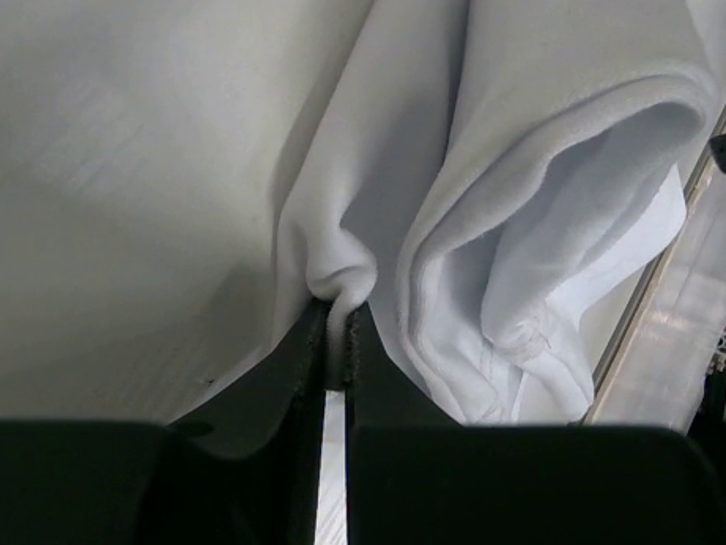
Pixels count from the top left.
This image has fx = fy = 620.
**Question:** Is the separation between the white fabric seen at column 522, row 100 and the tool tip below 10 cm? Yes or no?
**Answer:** Yes

